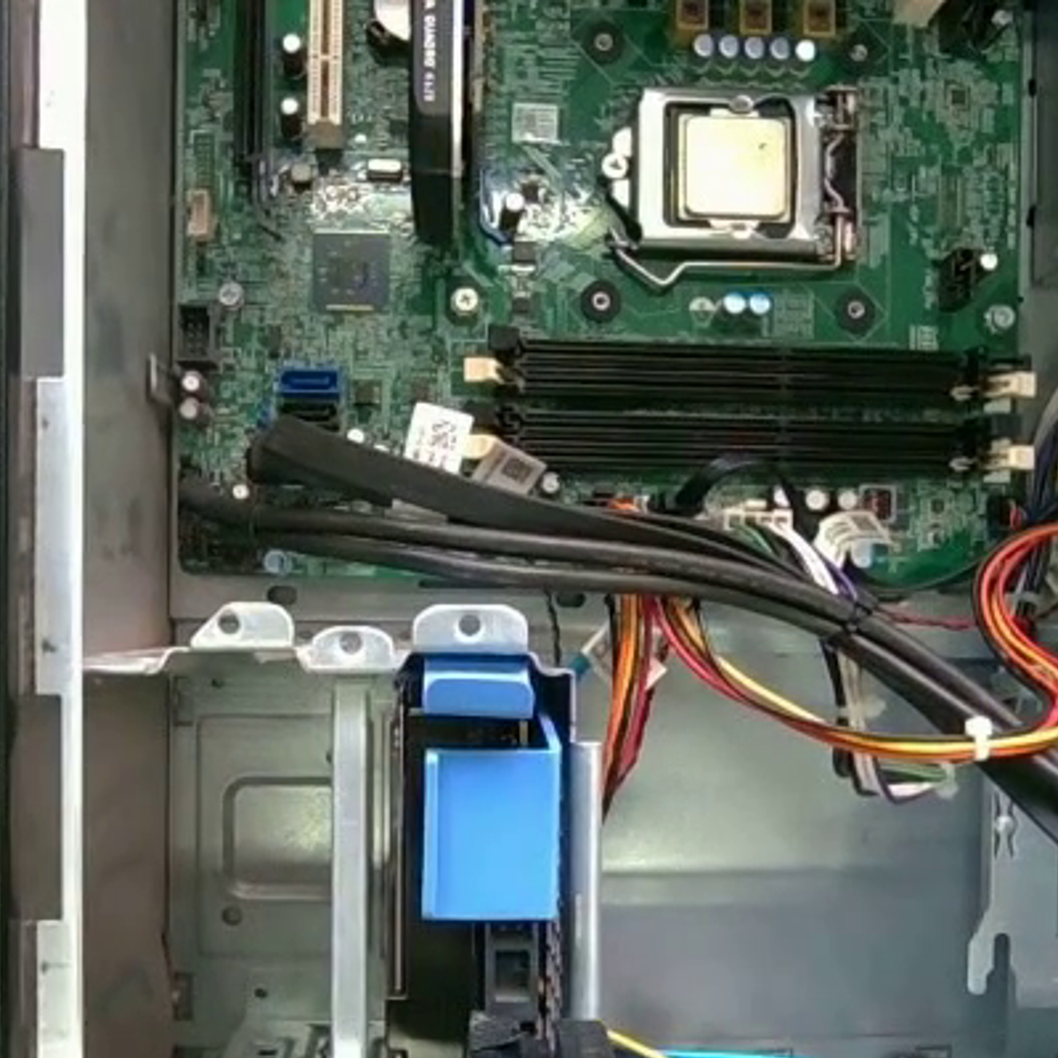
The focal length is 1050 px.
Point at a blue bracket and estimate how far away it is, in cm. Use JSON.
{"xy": [489, 796], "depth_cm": 16.0}
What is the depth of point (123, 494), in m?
0.250
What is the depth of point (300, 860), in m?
0.313
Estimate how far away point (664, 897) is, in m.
0.321
